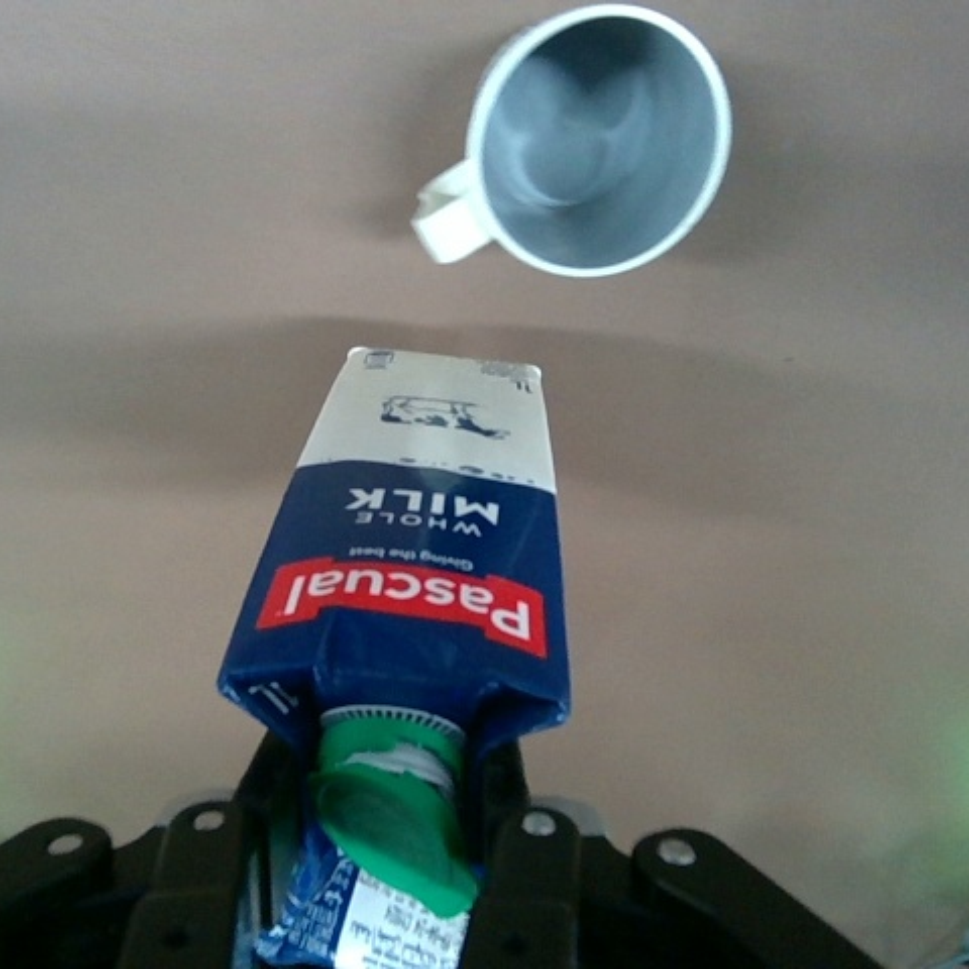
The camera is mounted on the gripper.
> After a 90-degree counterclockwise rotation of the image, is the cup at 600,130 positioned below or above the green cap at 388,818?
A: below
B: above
B: above
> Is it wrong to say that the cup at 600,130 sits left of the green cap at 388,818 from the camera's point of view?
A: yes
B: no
A: yes
